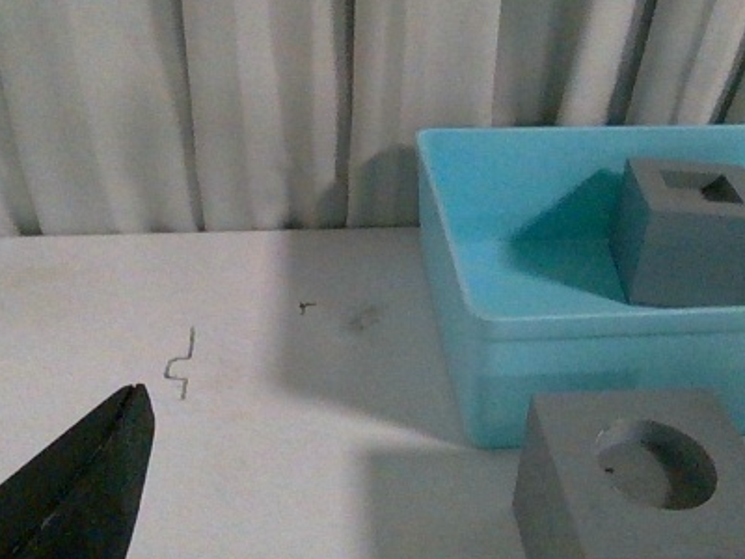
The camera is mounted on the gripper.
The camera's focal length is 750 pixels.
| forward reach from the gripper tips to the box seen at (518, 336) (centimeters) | 22.2 |
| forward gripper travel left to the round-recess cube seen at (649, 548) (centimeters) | 10.8 |
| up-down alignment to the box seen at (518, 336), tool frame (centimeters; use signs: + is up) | -16.2 |
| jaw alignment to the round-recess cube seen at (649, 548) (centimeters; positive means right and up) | [+9.8, -17.6] |
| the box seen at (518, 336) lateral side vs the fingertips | right |
